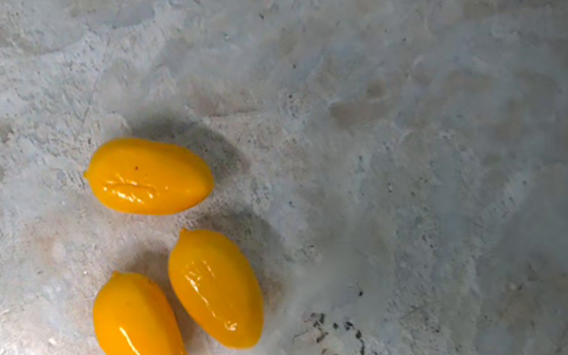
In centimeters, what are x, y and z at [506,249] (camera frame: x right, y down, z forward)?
(6.3, 2.2, 16.8)

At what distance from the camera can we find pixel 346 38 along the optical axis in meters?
0.168

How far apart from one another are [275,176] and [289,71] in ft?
0.101

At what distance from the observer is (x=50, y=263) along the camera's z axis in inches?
6.09

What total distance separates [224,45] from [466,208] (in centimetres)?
8.8

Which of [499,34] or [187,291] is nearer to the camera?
[187,291]

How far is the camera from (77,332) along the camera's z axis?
15.4 centimetres

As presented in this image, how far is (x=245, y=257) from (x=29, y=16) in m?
0.107

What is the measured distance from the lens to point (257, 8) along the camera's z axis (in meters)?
0.166

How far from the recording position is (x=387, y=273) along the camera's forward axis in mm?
165

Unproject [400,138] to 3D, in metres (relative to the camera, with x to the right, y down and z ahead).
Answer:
(0.033, -0.010, 0.168)

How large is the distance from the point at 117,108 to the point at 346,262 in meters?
0.088

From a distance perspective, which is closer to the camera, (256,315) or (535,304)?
(256,315)

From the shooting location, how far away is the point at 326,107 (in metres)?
0.166

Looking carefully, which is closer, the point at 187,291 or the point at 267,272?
the point at 187,291

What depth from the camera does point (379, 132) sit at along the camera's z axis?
16.7 cm

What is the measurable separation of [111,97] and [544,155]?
0.132 meters

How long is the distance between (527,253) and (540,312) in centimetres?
1.7

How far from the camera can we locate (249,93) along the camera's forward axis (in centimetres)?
16.4

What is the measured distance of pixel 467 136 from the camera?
169mm

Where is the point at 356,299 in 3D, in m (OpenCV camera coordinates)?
(0.021, 0.037, 0.164)
